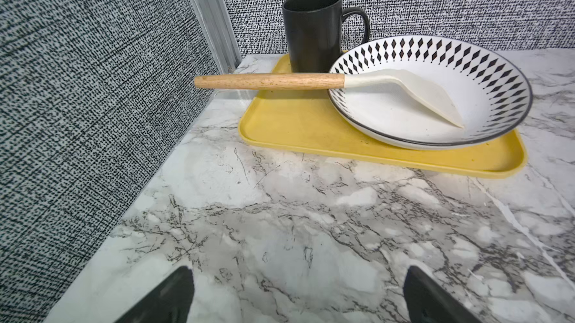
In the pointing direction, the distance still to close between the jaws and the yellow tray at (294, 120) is 20.2 centimetres.
